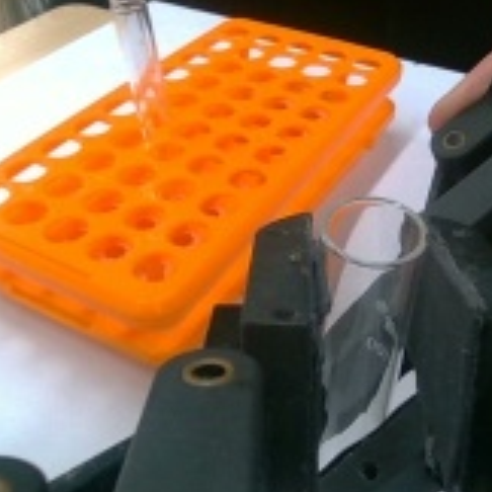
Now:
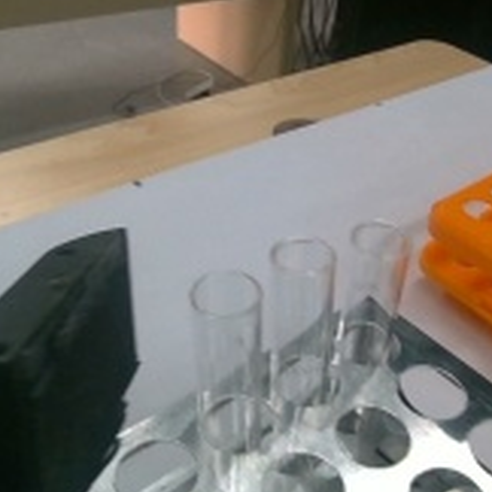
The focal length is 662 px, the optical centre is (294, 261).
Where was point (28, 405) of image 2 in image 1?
on the gripper
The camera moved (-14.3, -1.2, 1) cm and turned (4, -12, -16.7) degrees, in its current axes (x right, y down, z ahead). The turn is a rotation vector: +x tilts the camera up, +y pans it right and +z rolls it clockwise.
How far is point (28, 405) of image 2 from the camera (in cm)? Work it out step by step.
Match in image 1: it moves with the camera, so can't triangulate
Estimated depth ≈ 6.3 cm
